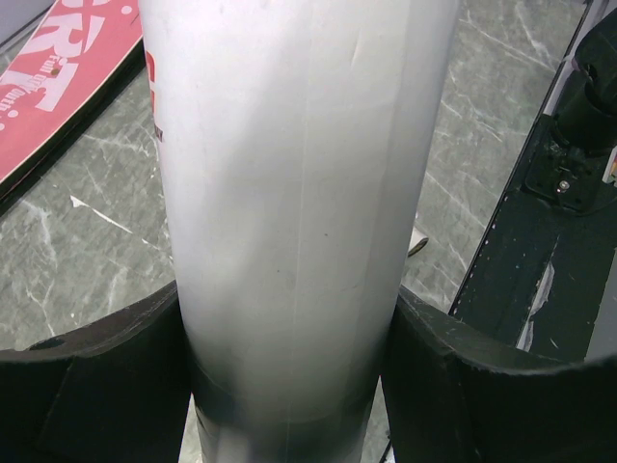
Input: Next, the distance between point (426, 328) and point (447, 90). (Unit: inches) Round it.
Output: 18 in
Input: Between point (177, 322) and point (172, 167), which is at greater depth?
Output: That would be point (177, 322).
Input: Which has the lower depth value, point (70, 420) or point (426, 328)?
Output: Point (70, 420).
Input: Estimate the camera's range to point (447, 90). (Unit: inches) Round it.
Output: Approximately 19 in.
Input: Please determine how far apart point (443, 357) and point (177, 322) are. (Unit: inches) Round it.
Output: 3 in or so.
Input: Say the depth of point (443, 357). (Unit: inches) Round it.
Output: Around 3 in.
